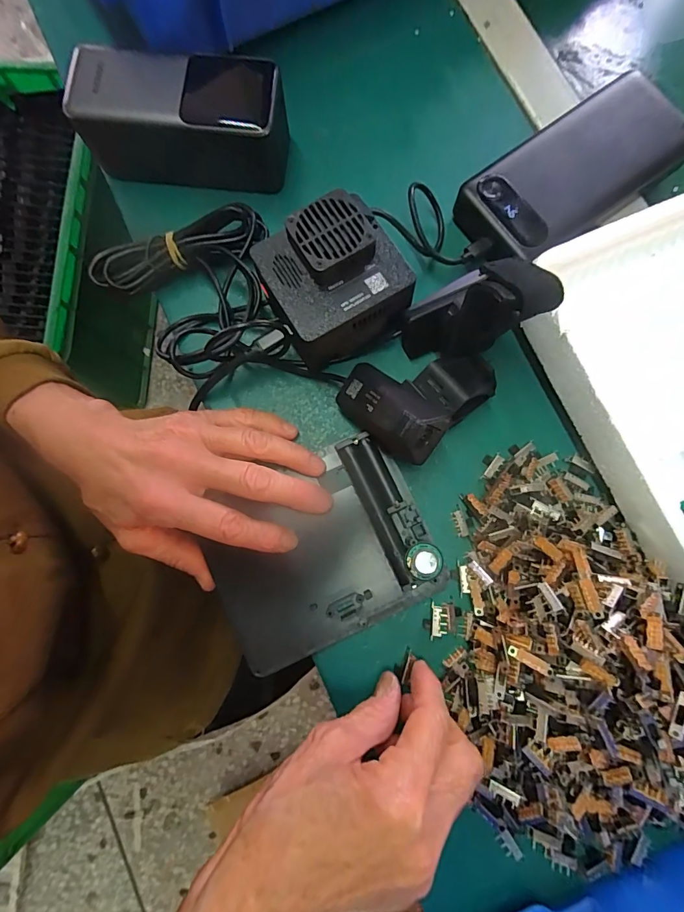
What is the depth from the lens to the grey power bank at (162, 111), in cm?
27.5
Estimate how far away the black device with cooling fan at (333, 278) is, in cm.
25.2
